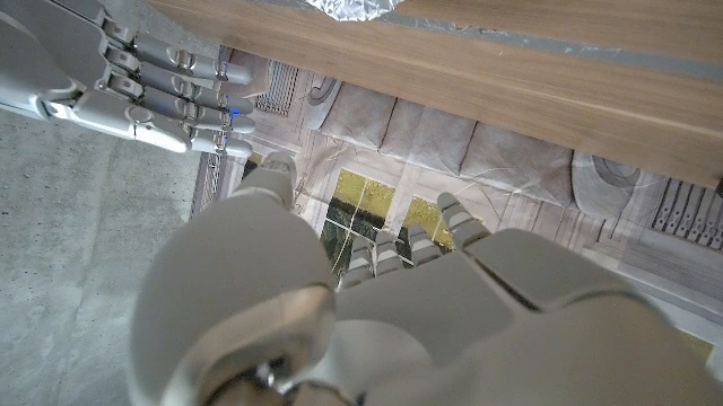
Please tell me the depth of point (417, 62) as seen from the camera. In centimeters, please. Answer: approx. 38.1 centimeters
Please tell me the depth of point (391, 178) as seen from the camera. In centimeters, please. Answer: approx. 57.4 centimeters
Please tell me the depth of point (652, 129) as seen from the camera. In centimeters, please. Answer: approx. 29.7 centimeters
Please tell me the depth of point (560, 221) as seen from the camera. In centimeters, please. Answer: approx. 43.2 centimeters
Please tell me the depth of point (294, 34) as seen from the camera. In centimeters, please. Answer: approx. 47.5 centimeters
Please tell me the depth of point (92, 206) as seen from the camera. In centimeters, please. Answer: approx. 74.0 centimeters
